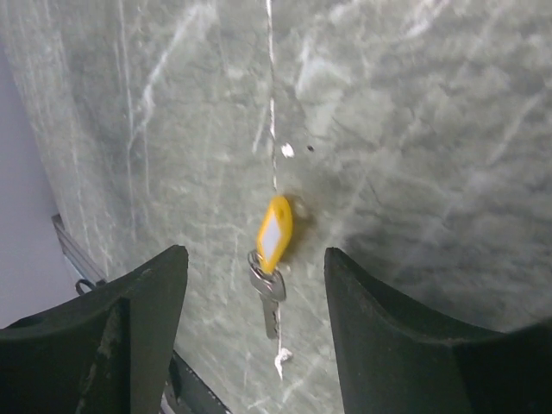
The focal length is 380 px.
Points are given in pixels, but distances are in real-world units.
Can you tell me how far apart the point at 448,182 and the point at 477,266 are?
2.8cm

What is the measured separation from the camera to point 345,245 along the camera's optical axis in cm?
15.3

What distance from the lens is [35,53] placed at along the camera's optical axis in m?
0.38

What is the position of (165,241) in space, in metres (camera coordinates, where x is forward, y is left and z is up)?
(0.296, 0.088, -0.027)

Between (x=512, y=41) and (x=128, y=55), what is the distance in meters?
0.21

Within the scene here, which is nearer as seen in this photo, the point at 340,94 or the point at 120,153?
the point at 340,94

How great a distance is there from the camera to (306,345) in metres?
0.20

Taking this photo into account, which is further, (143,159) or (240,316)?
(143,159)

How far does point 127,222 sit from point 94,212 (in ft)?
0.34

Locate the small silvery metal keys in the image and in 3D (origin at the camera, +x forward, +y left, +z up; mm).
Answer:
(269,302), at (212, 4, -54)

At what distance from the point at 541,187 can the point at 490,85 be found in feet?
0.10

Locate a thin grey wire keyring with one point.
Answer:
(257, 261)

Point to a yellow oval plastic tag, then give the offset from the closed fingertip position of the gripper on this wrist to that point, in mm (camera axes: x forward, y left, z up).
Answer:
(277, 231), offset (18, -9, 7)

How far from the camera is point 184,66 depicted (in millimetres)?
192

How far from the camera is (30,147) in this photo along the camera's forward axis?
1.863 ft

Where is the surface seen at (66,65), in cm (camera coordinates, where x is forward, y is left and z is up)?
(32.2, 18.4, 12.4)

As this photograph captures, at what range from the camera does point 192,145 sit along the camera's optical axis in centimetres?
21.3

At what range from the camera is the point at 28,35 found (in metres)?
0.38

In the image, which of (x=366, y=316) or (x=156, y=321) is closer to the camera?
(x=366, y=316)

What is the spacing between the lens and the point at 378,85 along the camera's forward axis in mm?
118

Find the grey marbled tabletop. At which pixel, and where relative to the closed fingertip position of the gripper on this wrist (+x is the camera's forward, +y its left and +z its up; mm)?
(458, 129), offset (-44, -60, 40)
